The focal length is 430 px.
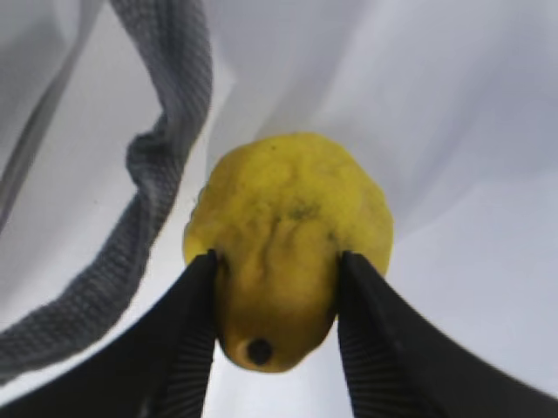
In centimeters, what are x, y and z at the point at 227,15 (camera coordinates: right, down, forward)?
(-2.0, -6.7, 16.2)

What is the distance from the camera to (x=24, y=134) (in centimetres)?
17.2

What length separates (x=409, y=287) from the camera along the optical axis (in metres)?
0.199

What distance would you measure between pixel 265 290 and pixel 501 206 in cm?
13.4

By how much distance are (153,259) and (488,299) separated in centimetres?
15.6

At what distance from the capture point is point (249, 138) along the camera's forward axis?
176 millimetres

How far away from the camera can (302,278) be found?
106 millimetres

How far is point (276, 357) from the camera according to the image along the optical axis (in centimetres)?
10.5

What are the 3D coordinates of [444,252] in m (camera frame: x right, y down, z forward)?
(0.074, 0.027, 0.195)

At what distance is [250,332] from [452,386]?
52 millimetres

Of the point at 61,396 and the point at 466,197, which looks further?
the point at 466,197

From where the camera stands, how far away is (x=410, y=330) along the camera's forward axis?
80 mm

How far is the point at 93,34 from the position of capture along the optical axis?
0.161 metres

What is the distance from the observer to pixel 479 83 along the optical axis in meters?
0.174

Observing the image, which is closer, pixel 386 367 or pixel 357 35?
pixel 386 367

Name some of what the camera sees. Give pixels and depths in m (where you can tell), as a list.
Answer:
- pear (289, 236): 0.111 m
- handle (166, 148)

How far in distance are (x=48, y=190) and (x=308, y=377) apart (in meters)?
0.147
